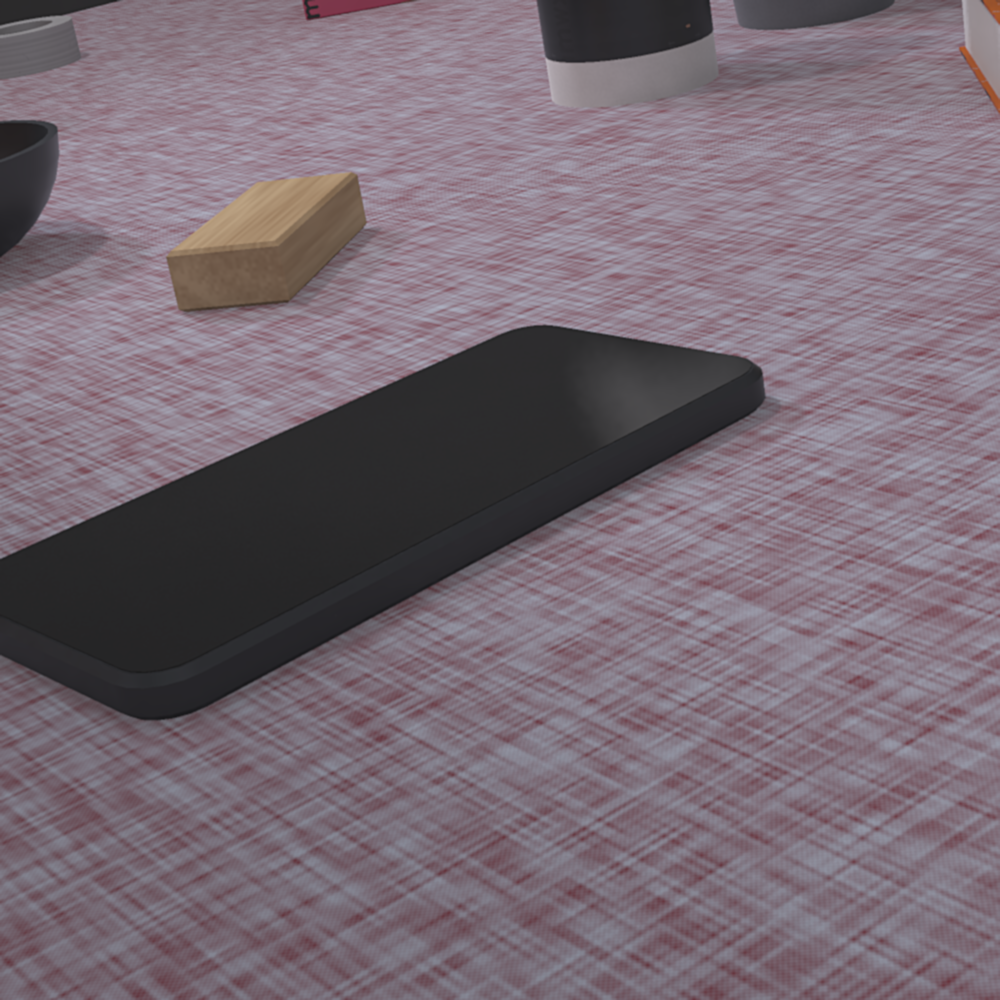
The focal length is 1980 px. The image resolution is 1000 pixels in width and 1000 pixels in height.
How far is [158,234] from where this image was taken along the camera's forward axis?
594 mm

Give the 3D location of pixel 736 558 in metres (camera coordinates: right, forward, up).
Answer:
(0.038, 0.321, -0.009)

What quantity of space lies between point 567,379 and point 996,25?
0.784 feet

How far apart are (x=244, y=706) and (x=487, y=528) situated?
0.056 meters

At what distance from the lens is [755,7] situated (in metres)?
0.731

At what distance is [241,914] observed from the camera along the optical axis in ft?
0.817

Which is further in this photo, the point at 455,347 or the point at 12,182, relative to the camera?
the point at 12,182

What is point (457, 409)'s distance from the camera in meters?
0.383

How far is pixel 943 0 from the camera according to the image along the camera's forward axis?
2.391 feet

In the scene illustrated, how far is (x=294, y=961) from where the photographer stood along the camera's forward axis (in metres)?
0.238

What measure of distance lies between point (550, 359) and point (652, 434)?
50 millimetres

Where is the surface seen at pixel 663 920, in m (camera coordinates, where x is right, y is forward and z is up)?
(0.019, 0.233, -0.049)

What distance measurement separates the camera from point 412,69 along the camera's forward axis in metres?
0.780

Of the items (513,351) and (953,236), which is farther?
(953,236)

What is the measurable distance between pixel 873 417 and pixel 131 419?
166 millimetres

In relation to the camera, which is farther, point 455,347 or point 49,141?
point 49,141

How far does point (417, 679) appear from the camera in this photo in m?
0.300
